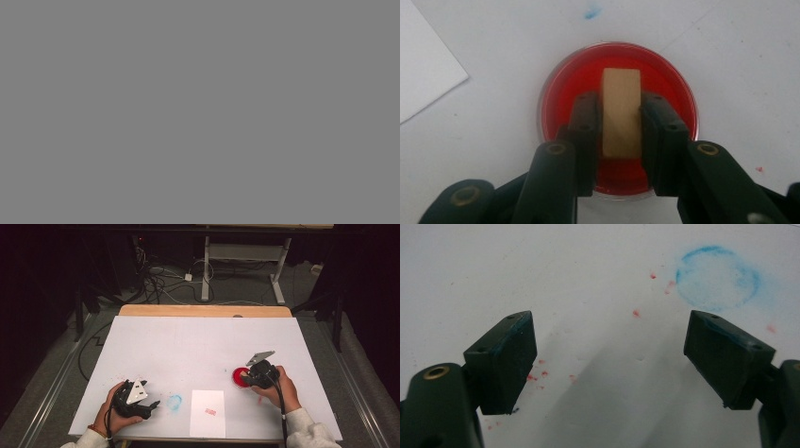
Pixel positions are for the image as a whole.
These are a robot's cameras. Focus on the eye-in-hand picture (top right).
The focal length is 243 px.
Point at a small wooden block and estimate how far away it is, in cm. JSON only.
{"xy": [621, 109], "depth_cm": 8.9}
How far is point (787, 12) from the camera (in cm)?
16.2
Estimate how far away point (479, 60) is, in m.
0.134
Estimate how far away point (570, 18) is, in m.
0.146
